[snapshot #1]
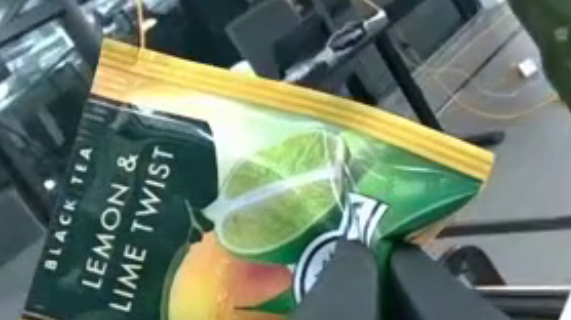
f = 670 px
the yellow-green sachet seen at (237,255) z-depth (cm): 11
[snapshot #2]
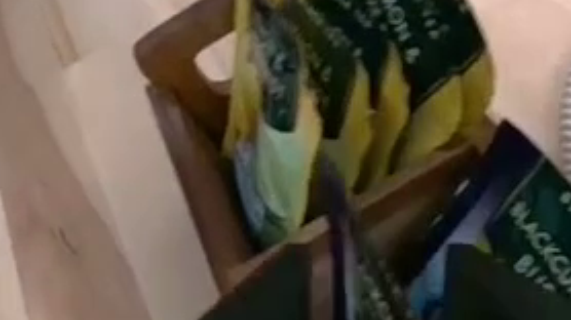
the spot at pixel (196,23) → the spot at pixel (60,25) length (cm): 18
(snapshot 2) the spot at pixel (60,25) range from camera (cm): 35
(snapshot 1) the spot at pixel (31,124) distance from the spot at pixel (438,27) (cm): 303
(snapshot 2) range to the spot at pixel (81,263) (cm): 25
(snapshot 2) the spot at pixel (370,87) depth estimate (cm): 15
